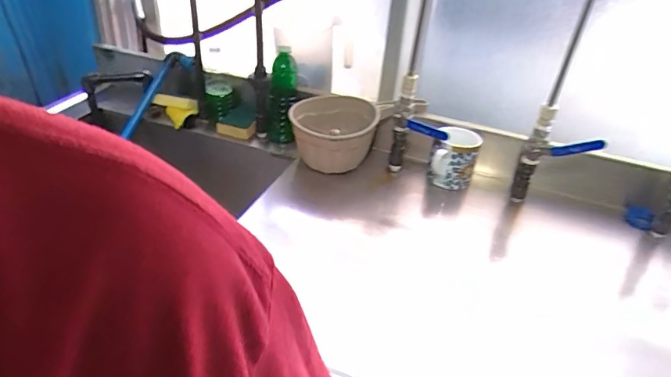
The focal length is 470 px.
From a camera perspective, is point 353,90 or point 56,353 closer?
point 56,353

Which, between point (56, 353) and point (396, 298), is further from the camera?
point (396, 298)

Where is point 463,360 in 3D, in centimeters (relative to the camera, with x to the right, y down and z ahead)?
(22.9, 30.8, 84.8)

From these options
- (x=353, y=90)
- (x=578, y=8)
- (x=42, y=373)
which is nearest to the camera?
(x=42, y=373)

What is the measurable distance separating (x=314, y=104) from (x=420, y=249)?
0.377m

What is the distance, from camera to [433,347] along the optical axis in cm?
87.2

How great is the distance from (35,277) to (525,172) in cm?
86.1

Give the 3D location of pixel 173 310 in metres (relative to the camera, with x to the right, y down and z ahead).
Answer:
(-0.049, 0.037, 0.142)

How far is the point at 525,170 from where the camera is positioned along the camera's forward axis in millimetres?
871

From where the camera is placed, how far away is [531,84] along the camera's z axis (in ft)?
3.074

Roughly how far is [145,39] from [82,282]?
4.060 feet

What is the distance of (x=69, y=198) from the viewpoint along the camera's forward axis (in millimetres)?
135

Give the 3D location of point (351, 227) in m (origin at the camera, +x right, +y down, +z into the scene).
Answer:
(0.030, 0.071, 0.870)

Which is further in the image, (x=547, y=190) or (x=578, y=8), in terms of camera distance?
(x=547, y=190)

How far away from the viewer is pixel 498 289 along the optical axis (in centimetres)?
80.3

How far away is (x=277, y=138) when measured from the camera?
3.399 feet

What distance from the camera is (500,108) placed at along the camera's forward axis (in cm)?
104.0

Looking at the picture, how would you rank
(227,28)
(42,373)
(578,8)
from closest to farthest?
(42,373) → (578,8) → (227,28)

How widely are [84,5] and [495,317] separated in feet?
3.854

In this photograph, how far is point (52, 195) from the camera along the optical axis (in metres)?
0.133

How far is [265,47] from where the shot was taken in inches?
37.90

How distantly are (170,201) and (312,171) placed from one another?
0.791 metres
